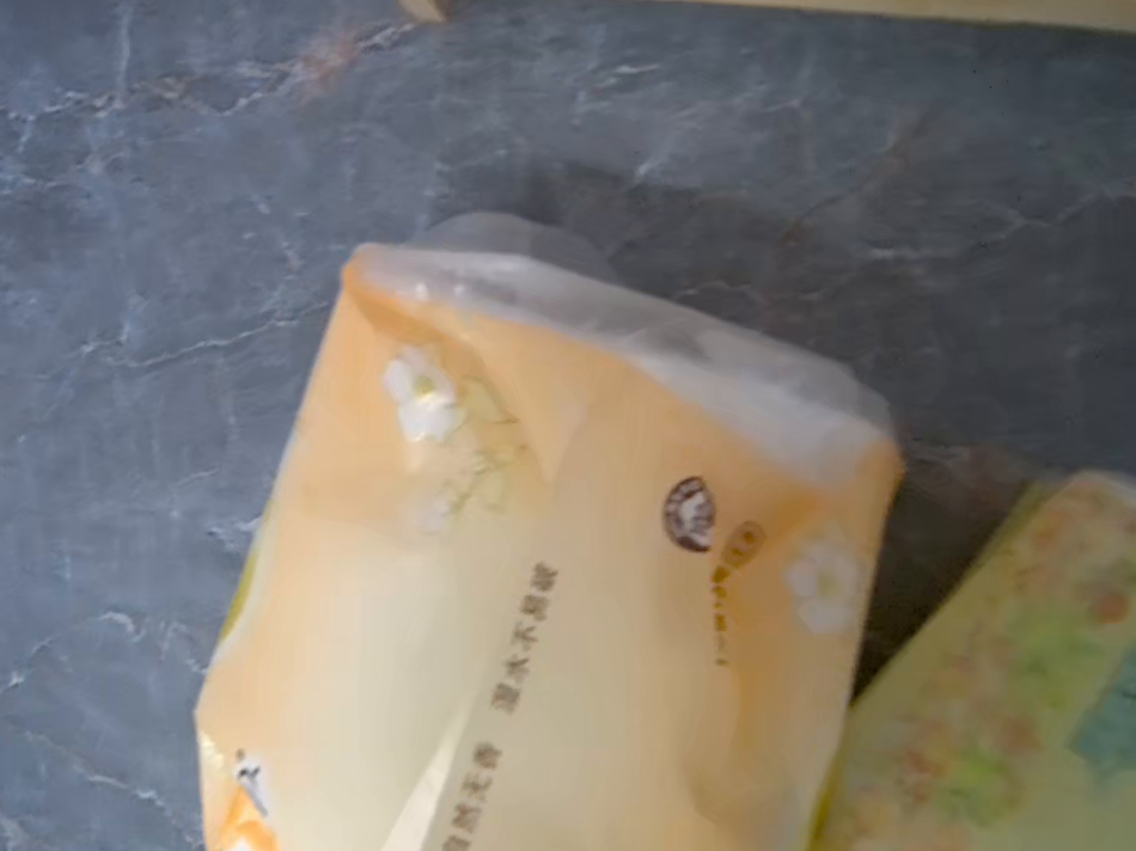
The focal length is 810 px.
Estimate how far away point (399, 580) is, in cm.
12.9
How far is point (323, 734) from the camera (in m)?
0.13
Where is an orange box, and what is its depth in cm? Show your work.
Position in the image: (542, 638)
Edge pixels: (238, 589), (827, 793)
Apparent size = √((827 - 238)² + (793 - 589)²) = 623 px
Real size ≈ 10.2 cm
Depth = focal length · real size / apparent size = 810 · 10.2 / 623 = 13.3 cm
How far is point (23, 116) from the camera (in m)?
0.22
